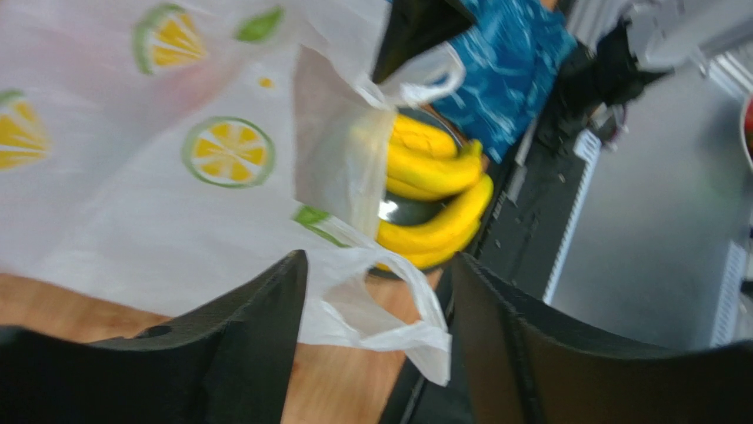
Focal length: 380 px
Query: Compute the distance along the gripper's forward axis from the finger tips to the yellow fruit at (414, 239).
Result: 146 mm
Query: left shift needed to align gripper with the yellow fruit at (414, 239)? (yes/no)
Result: no
